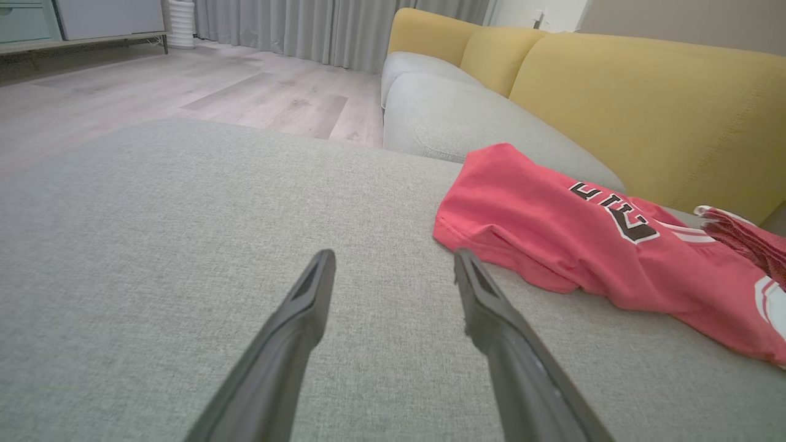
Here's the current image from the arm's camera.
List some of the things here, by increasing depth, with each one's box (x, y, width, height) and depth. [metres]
- red jersey: [434, 144, 352, 222], 0.225 m
- white ribbed vase: [168, 0, 27, 49], 2.459 m
- gray curtain: [195, 0, 294, 73], 3.155 m

